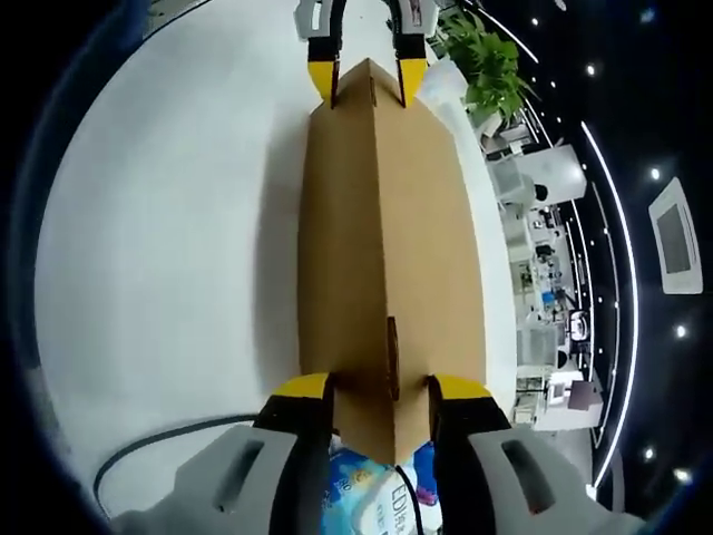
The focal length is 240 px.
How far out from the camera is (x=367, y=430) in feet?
0.344

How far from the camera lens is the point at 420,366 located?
116mm

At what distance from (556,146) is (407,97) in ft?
21.196

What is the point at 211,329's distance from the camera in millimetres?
120

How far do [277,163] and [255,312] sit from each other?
124 mm

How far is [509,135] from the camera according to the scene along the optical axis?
467.2 centimetres

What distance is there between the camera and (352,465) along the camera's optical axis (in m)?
0.140

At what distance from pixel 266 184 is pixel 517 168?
2759mm

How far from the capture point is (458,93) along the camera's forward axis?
1.730 feet

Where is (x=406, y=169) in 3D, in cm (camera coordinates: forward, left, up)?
(14.2, -2.2, 6.6)

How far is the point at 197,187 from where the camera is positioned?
12.2 cm

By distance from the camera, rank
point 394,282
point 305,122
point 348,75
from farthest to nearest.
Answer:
point 305,122 → point 348,75 → point 394,282

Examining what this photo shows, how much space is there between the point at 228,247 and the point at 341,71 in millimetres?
321

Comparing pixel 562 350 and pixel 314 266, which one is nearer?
pixel 314 266

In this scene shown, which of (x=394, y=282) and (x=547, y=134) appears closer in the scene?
(x=394, y=282)

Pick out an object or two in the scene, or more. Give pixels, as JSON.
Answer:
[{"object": "white desk", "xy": [156, 245]}]

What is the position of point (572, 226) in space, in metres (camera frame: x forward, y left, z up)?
(4.252, -5.037, 1.133)

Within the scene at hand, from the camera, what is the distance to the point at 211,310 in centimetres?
12.3
